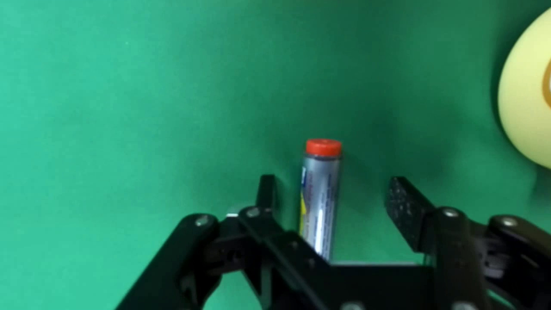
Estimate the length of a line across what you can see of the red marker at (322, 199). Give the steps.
True span ≈ 1.8 cm
Endpoints: (301, 197), (337, 201)
Span in pixels = √((337 − 301)² + (201 − 197)²) = 36 px
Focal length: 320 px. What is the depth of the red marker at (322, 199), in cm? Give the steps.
Depth = focal length × true span / span in pixels = 320 × 1.8 / 36 = 16.0 cm
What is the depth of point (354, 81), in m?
0.15
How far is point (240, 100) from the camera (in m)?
0.15
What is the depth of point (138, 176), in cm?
16.0
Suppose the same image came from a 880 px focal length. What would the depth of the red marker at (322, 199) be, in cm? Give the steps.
Depth = focal length × true span / span in pixels = 880 × 1.8 / 36 = 44.0 cm
